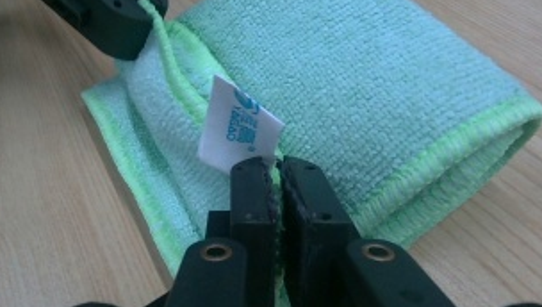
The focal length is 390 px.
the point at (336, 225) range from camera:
7.2 centimetres
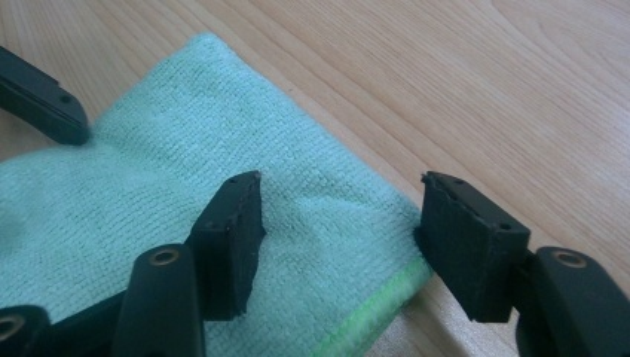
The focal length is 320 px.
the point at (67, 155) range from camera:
10.1 centimetres
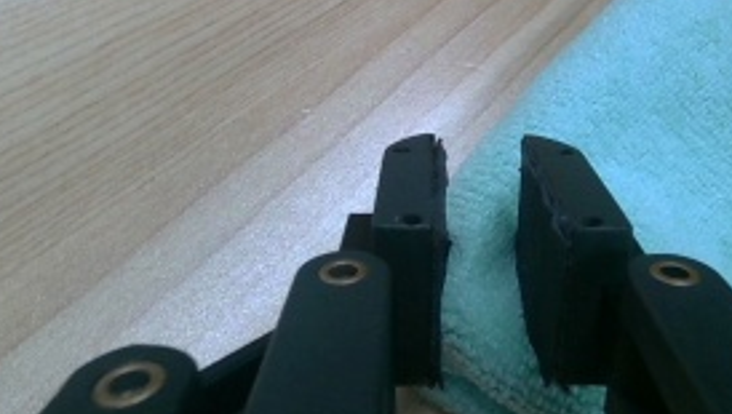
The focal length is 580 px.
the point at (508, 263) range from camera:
9.7 centimetres
